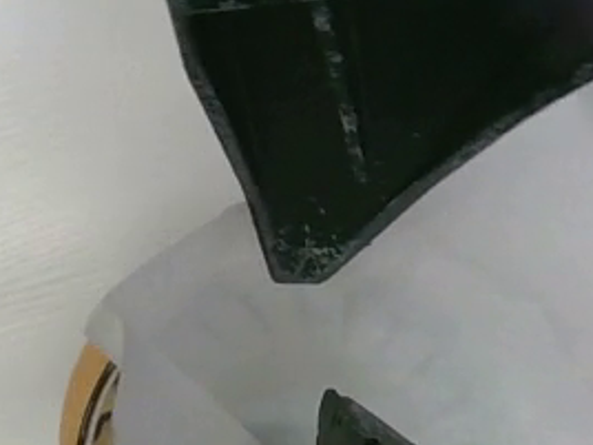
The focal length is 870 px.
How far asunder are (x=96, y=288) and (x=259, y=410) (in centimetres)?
15.1

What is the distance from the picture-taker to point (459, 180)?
1.280 ft

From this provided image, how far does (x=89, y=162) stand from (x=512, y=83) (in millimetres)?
239

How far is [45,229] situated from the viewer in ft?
1.142

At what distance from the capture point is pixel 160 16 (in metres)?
0.366

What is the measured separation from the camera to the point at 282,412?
8.79 inches

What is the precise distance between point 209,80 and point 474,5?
44mm

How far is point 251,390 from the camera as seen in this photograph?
218 mm

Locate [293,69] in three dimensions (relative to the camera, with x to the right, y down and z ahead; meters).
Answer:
(-0.001, -0.025, 0.149)

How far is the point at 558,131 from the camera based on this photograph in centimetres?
40.2

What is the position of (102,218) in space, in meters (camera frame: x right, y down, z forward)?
(-0.080, -0.002, 0.354)

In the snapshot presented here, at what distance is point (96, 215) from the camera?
0.353 meters

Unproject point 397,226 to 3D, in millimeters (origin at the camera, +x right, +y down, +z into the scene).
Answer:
(42, 3, 380)

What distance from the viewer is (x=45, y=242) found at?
0.348 meters

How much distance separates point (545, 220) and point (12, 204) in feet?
0.752

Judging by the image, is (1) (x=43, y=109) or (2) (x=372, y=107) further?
(1) (x=43, y=109)

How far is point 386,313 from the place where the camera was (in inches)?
8.46

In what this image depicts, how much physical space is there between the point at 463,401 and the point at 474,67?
0.098 m

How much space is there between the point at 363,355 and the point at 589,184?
8.65 inches

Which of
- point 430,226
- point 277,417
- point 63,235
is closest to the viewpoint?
point 277,417

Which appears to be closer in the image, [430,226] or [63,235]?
[63,235]

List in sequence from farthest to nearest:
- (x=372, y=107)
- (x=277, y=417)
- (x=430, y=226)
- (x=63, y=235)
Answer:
(x=430, y=226)
(x=63, y=235)
(x=277, y=417)
(x=372, y=107)
